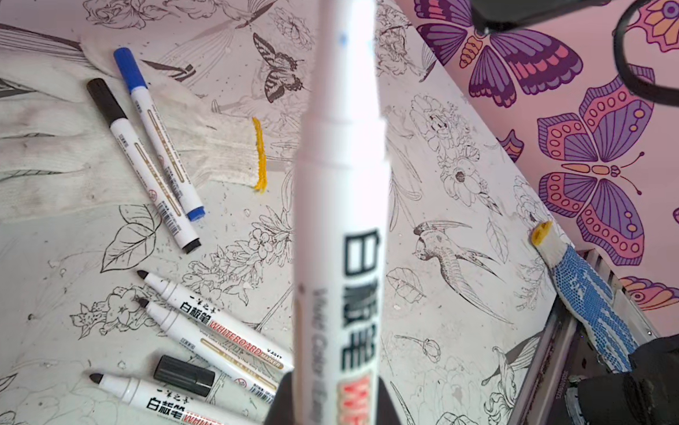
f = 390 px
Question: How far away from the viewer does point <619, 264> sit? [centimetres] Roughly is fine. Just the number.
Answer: 66

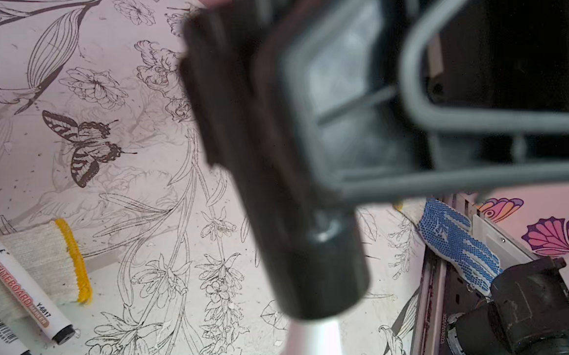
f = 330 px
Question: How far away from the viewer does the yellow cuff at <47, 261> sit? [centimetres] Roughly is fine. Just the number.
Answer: 26

